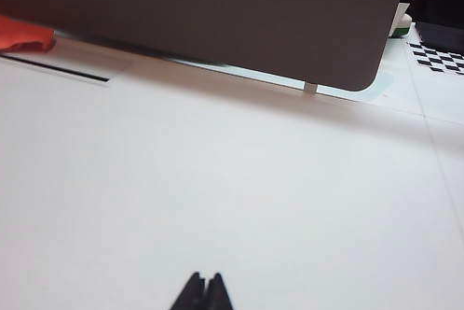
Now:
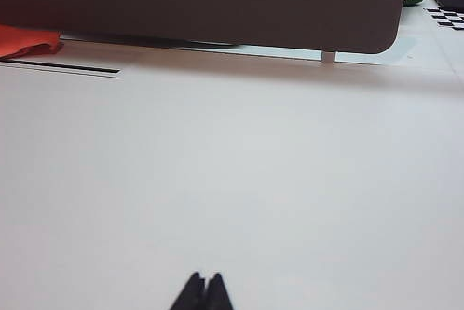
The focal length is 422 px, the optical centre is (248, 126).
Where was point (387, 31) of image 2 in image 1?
[366, 72]
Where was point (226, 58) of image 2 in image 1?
[214, 76]
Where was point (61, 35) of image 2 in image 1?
[54, 34]
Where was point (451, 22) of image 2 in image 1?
[429, 61]
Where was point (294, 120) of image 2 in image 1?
[271, 153]
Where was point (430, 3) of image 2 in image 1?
[414, 37]
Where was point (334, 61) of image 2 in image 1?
[315, 92]
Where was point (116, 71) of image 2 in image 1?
[106, 79]
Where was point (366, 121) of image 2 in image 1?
[337, 161]
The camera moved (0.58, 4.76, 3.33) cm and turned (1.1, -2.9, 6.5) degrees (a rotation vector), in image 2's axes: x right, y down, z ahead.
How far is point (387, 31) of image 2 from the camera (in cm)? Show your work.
Same point in image 1: (366, 72)
Lens distortion: small
With the camera's turn undone = (366, 72) rotated by (-1.1, 2.9, -6.5) degrees = (382, 65)
Disparity in y = 65 - 31 = 34 px
Pixels from centre = 65 - 126 = -61 px
Depth = (focal length × move down - pixels from centre × move ahead) / disparity = (422 × 4.76 - (-61) × 3.33) / 34 = (2008.72 - (-203.13)) / 34 = 2211.85 / 34 = 65.1 cm
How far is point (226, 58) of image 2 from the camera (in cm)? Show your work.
Same point in image 1: (214, 76)
Lens distortion: small
With the camera's turn undone = (214, 76) rotated by (-1.1, 2.9, -6.5) degrees = (230, 87)
Disparity in y = 87 - 58 = 29 px
Pixels from centre = 87 - 126 = -39 px
Depth = (focal length × move down - pixels from centre × move ahead) / disparity = (422 × 4.76 - (-39) × 3.33) / 29 = (2008.72 - (-129.87)) / 29 = 2138.59 / 29 = 73.7 cm
